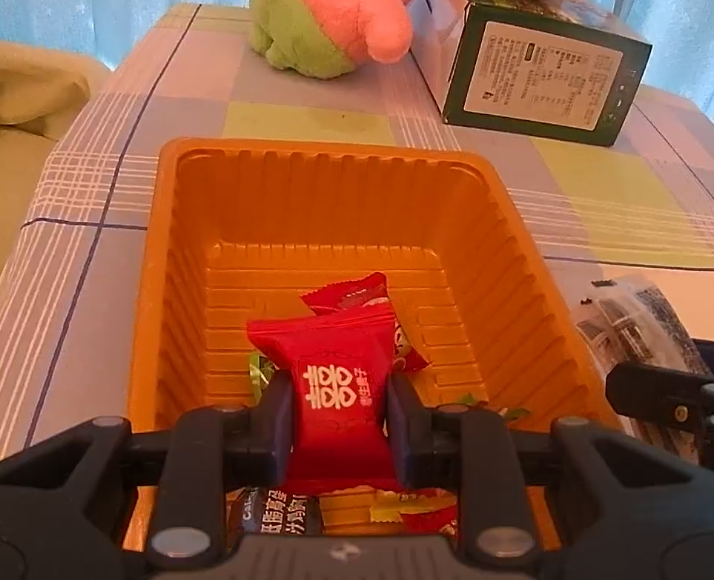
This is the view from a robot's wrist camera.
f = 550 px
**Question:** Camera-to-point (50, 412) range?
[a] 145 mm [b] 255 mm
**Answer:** b

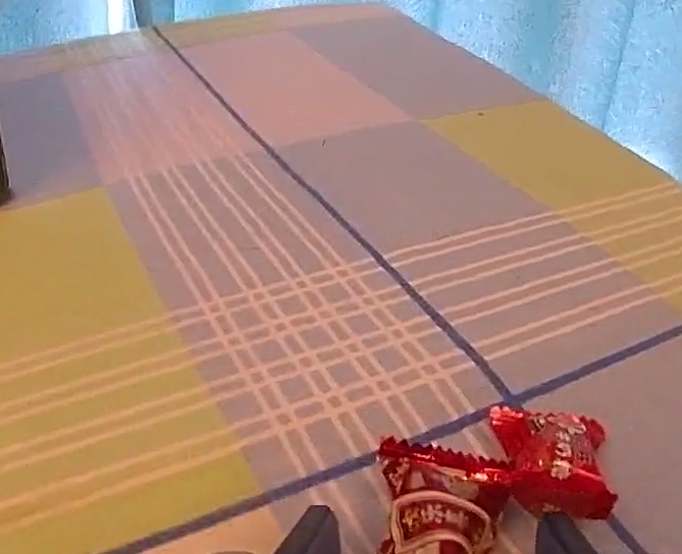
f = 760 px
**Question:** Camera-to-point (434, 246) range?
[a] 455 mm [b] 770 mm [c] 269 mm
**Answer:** c

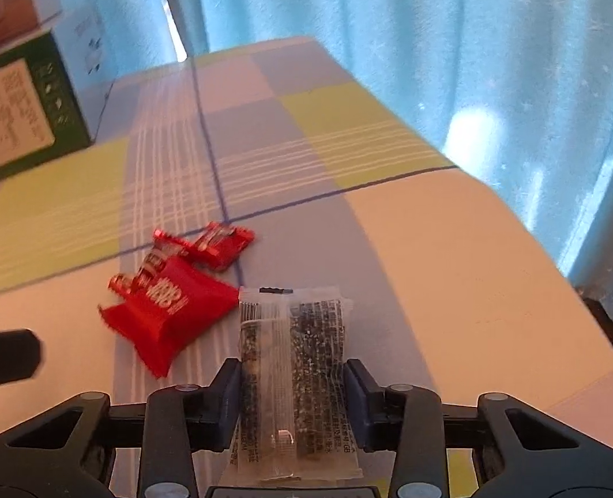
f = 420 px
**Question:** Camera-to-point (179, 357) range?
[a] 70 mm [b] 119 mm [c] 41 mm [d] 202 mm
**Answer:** d

